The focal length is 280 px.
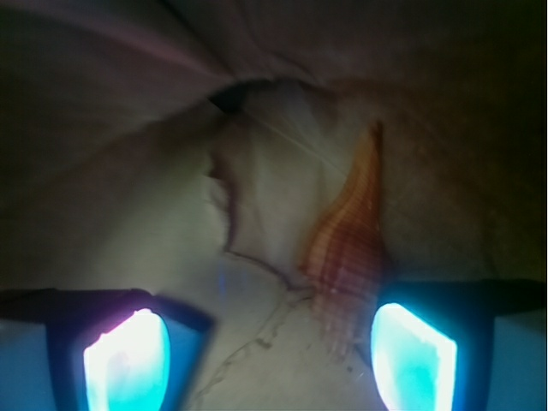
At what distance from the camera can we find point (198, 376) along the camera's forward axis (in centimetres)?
11.3

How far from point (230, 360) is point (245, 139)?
9.0 centimetres

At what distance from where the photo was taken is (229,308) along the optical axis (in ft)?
0.377

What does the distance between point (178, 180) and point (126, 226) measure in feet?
0.098

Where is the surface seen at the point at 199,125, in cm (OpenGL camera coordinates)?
(-2.5, 3.6, -11.8)

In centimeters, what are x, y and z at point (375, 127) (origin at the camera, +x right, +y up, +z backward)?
(4.5, 3.2, -10.9)

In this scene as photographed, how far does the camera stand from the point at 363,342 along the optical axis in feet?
0.357

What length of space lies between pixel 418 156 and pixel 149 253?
0.116 m

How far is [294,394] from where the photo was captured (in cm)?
11.0

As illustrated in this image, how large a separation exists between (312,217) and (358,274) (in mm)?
27

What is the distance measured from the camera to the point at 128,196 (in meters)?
0.118

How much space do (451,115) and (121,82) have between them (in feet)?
0.380

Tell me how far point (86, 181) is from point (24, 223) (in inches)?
1.04

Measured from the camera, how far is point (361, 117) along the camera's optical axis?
0.108 m

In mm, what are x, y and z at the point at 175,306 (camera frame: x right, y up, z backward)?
(-35, -40, -116)

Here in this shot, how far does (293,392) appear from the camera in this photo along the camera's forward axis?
0.110m

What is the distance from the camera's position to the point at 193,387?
0.113m

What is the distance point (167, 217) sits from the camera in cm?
11.9
